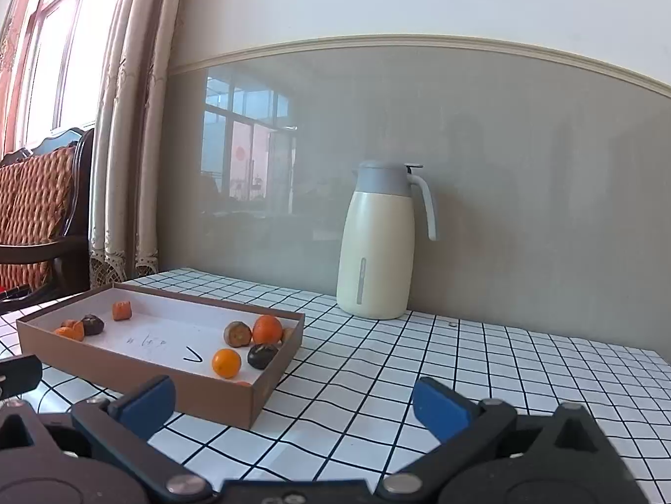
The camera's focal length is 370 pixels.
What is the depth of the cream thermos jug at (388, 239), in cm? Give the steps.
True span ≈ 28.1 cm
Edge pixels: (373, 319), (404, 163)
Span in pixels = √((404 - 373)² + (319 - 163)²) = 159 px
Depth = focal length × true span / span in pixels = 370 × 28.1 / 159 = 65.4 cm
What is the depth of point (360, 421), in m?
0.346
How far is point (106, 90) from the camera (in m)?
0.786
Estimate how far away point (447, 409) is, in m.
0.107
